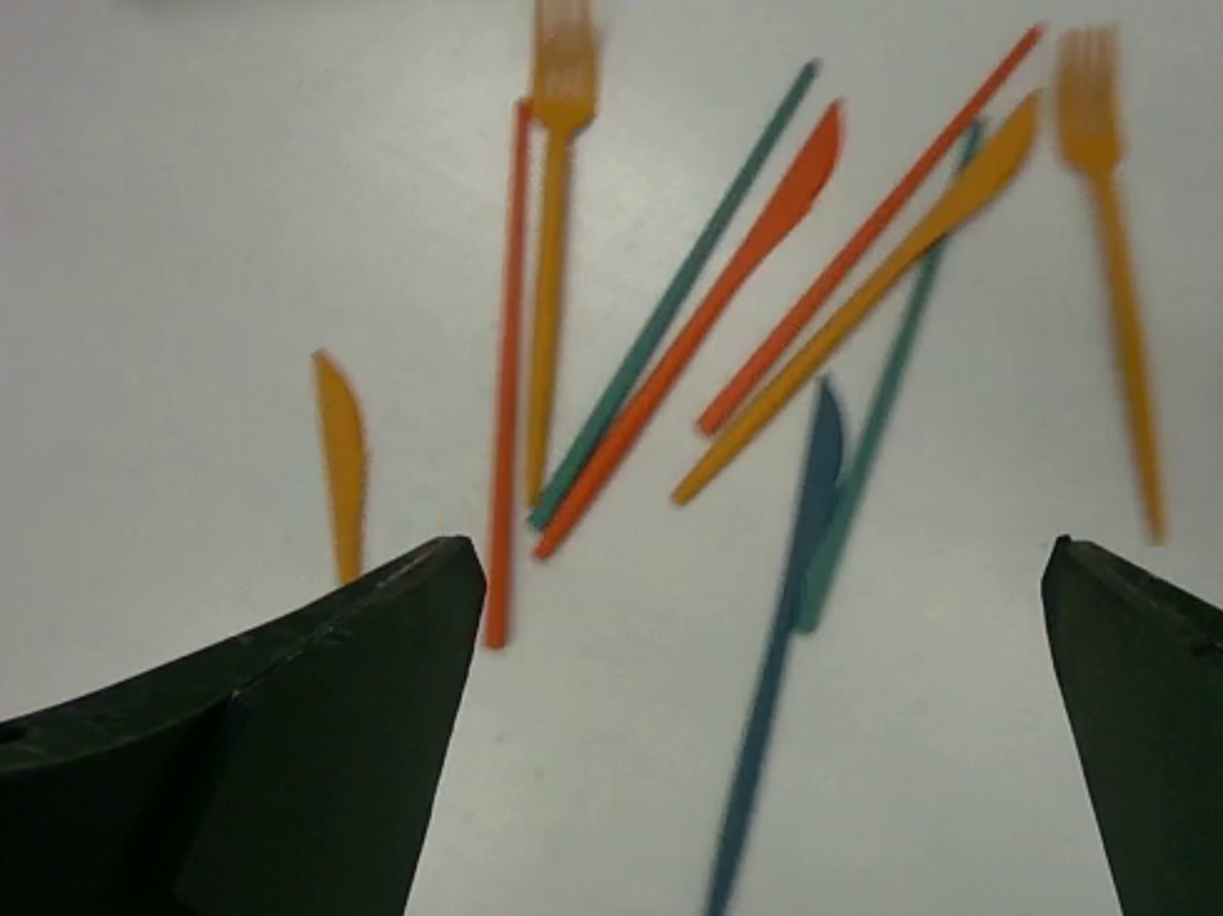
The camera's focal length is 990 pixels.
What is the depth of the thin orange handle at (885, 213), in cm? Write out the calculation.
True size ≈ 18.8 cm
Opposite edges: (702, 431), (1043, 26)
Apparent size = √((1043 − 702)² + (431 − 26)²) = 529 px
Distance = focal length × true size / apparent size = 990 × 18.8 / 529 = 35.2 cm
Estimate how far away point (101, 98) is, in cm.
34.0
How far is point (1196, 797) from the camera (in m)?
0.095
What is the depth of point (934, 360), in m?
0.336
